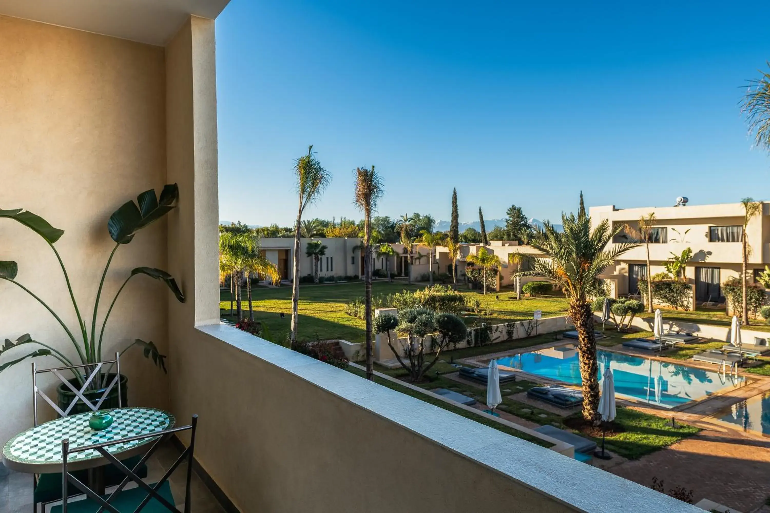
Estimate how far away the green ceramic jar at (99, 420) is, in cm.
256.4
